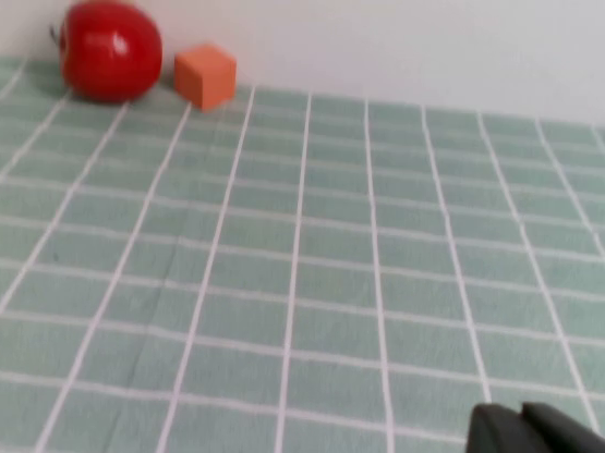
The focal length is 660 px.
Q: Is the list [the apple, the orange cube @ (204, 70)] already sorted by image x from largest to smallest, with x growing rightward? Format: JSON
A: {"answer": "no"}
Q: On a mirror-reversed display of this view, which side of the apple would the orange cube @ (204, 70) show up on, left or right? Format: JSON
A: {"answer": "left"}
